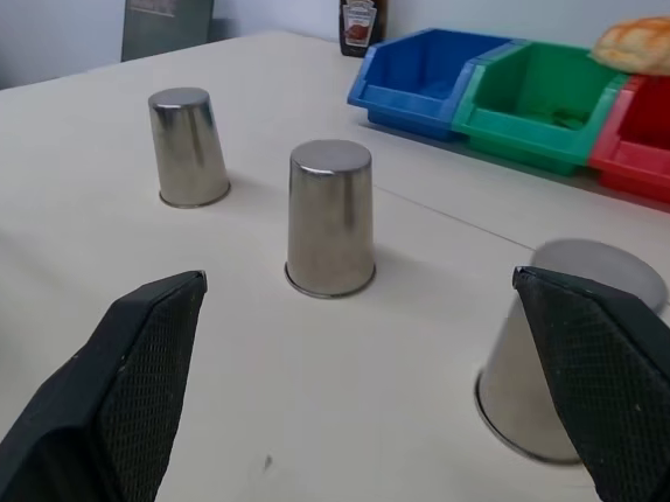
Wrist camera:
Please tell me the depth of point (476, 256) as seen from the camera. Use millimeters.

312 millimeters, roughly.

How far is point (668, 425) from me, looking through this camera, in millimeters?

I'd estimate 62 millimeters.

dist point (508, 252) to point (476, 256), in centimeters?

~2.3 centimeters

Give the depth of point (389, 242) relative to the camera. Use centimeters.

That's 32.4 centimeters.

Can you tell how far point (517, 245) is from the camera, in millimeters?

Its depth is about 323 millimeters.

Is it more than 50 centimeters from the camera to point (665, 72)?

no

